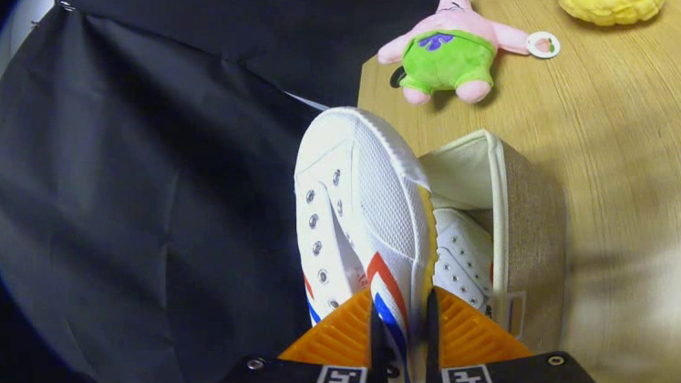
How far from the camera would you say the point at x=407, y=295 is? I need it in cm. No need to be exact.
12cm
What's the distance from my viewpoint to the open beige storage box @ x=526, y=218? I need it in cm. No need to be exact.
18cm
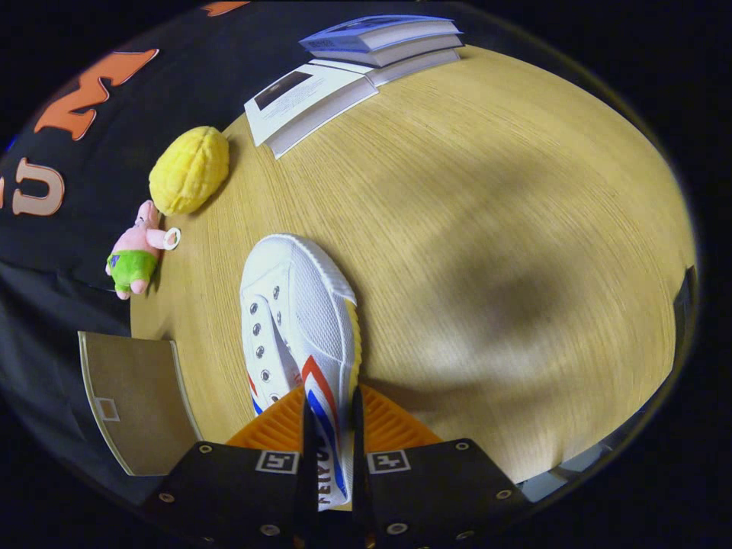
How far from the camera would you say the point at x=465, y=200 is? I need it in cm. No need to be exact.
17cm
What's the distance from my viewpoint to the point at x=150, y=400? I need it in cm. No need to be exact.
22cm
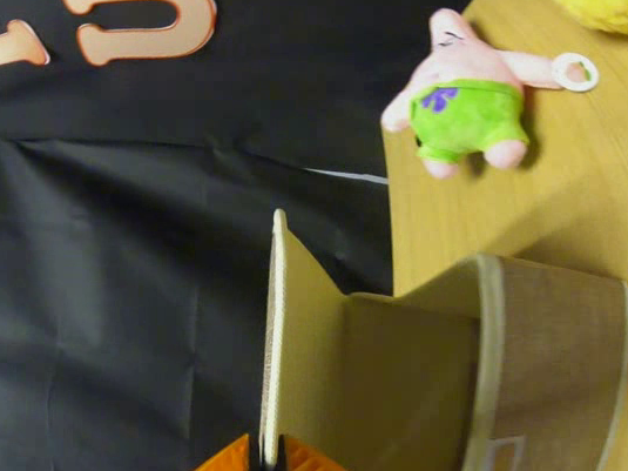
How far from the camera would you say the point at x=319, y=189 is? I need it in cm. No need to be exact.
108cm
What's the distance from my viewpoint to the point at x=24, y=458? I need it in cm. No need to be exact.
61cm
